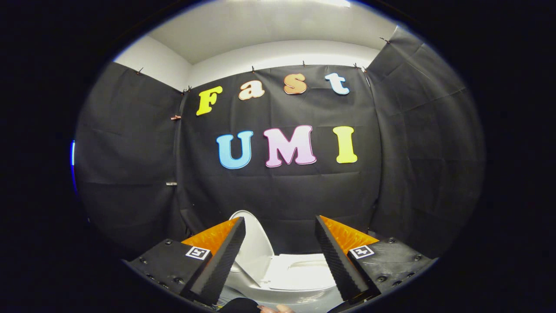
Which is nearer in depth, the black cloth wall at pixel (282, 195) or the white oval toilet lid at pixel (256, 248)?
white oval toilet lid
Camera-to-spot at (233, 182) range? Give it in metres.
1.015
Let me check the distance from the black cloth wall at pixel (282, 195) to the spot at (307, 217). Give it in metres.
0.262
